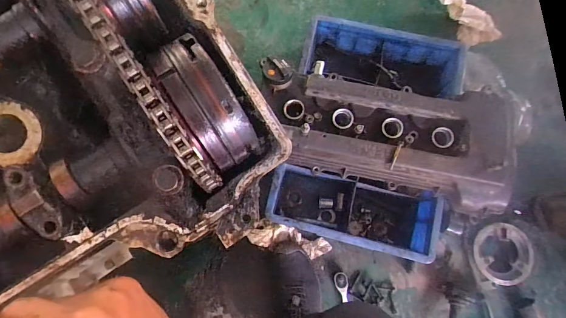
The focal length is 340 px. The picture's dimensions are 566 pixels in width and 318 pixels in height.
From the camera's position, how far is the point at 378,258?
70.5 centimetres

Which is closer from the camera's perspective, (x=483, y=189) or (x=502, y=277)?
(x=483, y=189)

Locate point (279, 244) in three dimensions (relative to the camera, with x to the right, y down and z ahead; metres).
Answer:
(-0.007, 0.172, 0.694)

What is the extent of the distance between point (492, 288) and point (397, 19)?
2.029 feet

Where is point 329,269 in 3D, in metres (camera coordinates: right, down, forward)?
(0.094, 0.225, 0.700)

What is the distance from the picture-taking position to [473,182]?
1.773 ft

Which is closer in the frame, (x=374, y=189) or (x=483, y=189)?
(x=483, y=189)

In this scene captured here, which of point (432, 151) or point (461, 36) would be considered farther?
point (461, 36)

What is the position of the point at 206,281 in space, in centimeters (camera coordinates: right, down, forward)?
(-15.4, 24.9, 69.7)

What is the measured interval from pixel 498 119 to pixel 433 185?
0.503 ft

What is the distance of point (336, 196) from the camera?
27.05 inches

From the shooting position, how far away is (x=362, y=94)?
0.592m

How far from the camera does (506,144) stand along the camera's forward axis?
54.5cm

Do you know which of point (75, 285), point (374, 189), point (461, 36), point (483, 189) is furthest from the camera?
point (461, 36)

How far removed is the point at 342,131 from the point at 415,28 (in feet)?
1.298

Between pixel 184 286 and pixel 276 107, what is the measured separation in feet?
1.330

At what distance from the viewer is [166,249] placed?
0.221m

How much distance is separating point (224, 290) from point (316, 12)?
0.637 m

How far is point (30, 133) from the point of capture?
0.212 m

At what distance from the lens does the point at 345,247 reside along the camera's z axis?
70.9cm

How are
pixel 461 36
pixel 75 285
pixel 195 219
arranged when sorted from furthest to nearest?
pixel 461 36
pixel 75 285
pixel 195 219

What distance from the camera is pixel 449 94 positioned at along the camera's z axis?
0.632 m

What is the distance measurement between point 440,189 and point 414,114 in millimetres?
138
